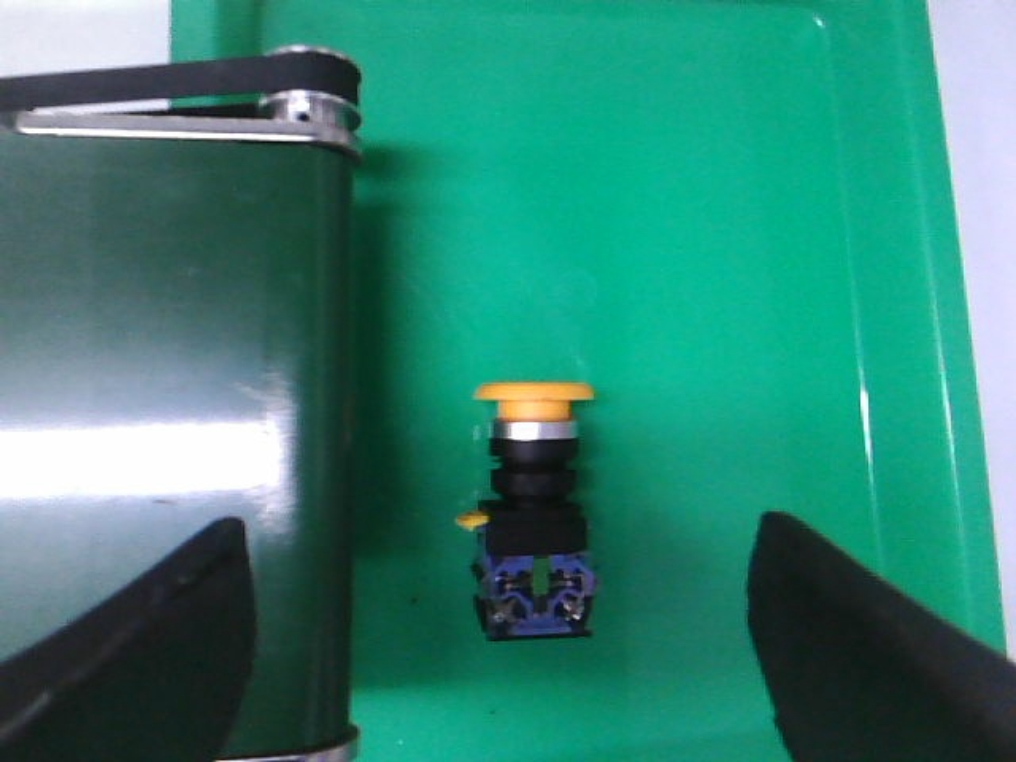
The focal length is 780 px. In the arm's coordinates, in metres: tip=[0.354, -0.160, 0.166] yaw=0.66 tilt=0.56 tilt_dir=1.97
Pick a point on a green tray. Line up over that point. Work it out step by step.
Green tray: at (678, 207)
Where the gripper would land: (449, 538)
Gap right in the picture ≈ 0.089 m
Gap up in the picture ≈ 0.122 m
Picture right, in the arm's axes = (cos(yaw), sin(yaw)) = (cos(0.66), sin(0.66)) = (0.790, 0.613)
Picture up, in the arm's axes = (-sin(yaw), cos(yaw)) = (-0.613, 0.790)
Move = gap right × picture right + gap up × picture up = 0.089 × (0.790, 0.613) + 0.122 × (-0.613, 0.790) = (-0.004, 0.151) m
Goal = tip + move = (0.354, -0.160) + (-0.004, 0.151) = (0.350, -0.009) m
Distance to move = √((-0.004)² + 0.151²) = 0.151 m
Lined up already (within 0.02 m)? 0.151 ≥ 0.02, so no
